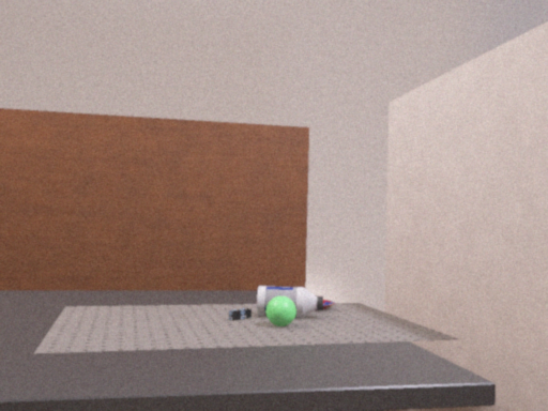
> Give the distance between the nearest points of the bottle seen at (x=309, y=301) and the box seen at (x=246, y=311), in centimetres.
1 cm
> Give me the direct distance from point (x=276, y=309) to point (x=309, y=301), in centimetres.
13 cm
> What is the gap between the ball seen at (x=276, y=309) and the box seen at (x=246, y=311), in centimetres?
7 cm
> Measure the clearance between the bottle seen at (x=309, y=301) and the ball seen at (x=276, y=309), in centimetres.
5 cm
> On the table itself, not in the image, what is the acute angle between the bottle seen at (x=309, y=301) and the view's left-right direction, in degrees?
5°
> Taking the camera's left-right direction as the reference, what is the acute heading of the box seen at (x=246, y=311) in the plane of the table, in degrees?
47°
